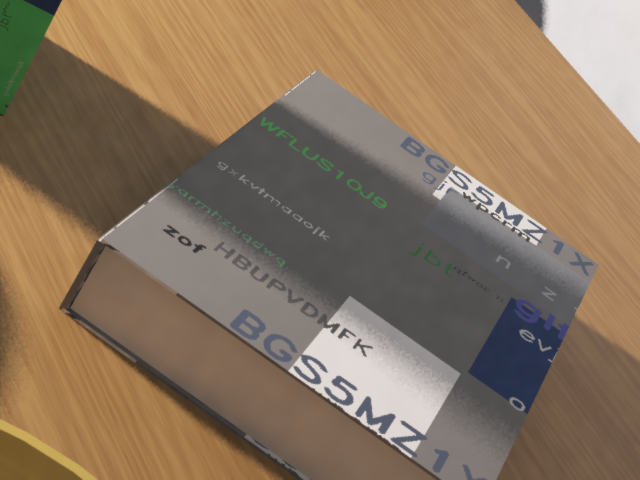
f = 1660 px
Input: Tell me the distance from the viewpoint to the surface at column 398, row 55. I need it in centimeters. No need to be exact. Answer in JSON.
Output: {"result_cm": 75}
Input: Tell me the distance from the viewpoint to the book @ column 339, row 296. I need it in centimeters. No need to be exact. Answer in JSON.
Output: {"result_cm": 50}
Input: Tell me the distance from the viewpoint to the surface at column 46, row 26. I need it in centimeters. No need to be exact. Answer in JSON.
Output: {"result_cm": 52}
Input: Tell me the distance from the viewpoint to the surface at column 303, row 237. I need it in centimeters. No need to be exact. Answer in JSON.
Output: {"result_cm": 52}
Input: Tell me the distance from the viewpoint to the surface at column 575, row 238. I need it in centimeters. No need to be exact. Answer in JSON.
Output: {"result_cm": 69}
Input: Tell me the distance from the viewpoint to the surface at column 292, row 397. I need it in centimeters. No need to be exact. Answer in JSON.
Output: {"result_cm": 46}
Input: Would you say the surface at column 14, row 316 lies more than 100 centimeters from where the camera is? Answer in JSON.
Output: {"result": false}
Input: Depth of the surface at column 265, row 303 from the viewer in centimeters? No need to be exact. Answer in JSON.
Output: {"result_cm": 48}
